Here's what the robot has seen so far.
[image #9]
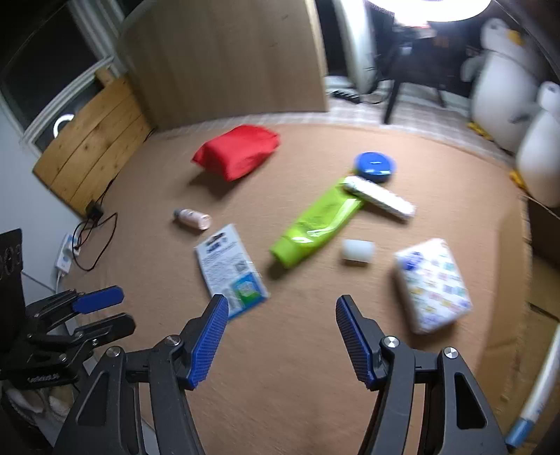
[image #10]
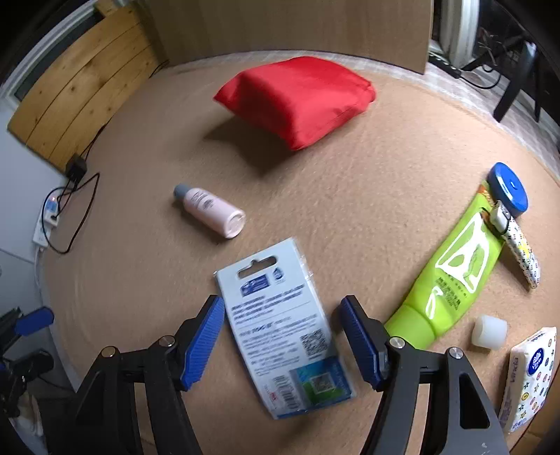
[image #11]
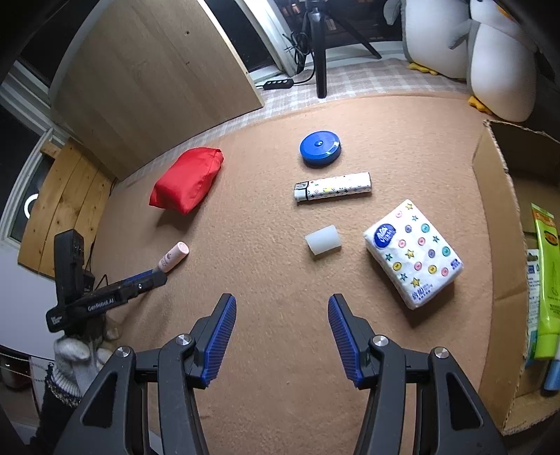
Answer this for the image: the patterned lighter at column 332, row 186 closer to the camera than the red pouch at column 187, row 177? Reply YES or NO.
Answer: YES
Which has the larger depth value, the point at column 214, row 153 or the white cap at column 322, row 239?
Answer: The point at column 214, row 153
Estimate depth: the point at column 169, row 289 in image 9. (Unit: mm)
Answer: Around 255mm
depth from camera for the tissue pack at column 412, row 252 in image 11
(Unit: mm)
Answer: Around 142mm
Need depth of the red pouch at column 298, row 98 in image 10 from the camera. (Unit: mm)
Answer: Around 125mm
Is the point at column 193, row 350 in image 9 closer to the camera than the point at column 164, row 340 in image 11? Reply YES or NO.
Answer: YES
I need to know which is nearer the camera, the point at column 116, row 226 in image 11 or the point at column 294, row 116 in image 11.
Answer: The point at column 294, row 116 in image 11
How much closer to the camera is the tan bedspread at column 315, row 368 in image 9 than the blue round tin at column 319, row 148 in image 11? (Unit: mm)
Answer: 64mm
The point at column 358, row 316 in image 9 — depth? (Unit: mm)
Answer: Around 93mm
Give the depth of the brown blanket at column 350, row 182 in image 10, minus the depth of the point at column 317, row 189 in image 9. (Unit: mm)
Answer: -119mm
